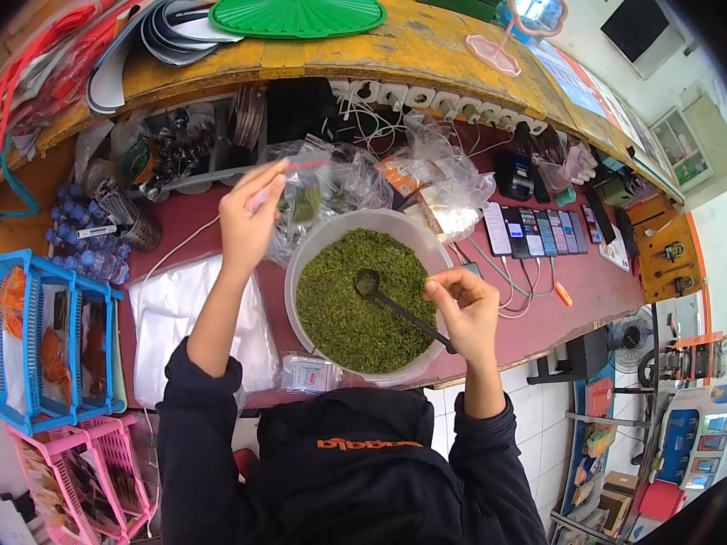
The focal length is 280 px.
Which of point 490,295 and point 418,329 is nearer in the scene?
point 490,295

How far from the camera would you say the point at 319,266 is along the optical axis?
1.519 feet

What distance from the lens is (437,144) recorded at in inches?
23.93

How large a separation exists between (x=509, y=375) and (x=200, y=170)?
1.87 meters

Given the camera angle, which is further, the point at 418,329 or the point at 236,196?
the point at 418,329

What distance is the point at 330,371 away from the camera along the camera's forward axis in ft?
1.83

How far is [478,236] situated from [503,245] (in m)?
0.09

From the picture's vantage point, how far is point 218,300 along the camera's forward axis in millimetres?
255

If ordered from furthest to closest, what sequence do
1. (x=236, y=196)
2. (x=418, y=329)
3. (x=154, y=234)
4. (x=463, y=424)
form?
(x=154, y=234)
(x=418, y=329)
(x=463, y=424)
(x=236, y=196)

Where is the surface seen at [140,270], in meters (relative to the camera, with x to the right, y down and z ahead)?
(-0.546, -0.013, 0.526)

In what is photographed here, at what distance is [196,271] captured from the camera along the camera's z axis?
53.6 cm

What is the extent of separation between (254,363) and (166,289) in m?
0.27

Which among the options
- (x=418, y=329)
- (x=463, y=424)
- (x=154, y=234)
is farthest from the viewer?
(x=154, y=234)

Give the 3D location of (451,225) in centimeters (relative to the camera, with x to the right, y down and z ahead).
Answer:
(19.4, -10.4, 59.0)

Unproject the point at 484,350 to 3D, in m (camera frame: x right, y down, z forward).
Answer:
(0.129, 0.081, 0.267)

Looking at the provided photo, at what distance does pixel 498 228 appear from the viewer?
2.451 feet

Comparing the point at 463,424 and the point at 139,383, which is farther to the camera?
the point at 139,383

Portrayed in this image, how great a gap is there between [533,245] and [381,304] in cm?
61.2

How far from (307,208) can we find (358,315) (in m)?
0.18

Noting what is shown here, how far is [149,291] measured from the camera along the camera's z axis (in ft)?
1.62

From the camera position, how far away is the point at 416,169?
0.64 meters

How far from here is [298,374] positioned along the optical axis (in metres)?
0.55

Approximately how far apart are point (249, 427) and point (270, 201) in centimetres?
51.5
